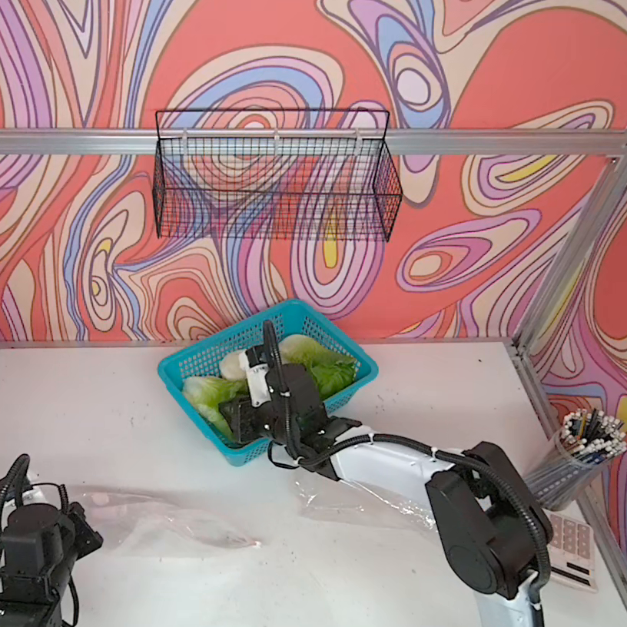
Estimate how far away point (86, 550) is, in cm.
75.3
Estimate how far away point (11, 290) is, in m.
1.157
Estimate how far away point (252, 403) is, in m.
0.871
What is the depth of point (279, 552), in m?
0.924
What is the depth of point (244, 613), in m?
0.868
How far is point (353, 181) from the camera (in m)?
1.000
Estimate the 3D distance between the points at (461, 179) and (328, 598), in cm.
75.1
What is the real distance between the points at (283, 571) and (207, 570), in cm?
12.4
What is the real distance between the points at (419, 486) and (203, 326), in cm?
73.7
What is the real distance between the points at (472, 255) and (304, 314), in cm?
34.5
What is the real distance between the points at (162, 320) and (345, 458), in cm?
64.2
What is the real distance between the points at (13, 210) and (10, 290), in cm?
18.8
